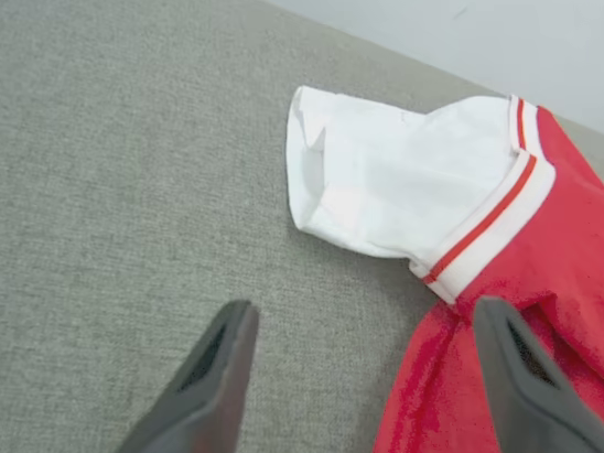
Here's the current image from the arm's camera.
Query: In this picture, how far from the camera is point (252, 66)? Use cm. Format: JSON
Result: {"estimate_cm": 28.9}
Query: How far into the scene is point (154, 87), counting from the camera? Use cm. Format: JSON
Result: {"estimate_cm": 24.4}
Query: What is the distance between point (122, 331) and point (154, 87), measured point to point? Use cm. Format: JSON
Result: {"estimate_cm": 12.3}
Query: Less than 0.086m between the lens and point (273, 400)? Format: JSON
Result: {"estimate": false}
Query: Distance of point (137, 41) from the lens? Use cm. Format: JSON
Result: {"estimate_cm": 26.9}
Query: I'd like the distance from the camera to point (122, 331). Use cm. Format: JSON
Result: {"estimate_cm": 16.3}
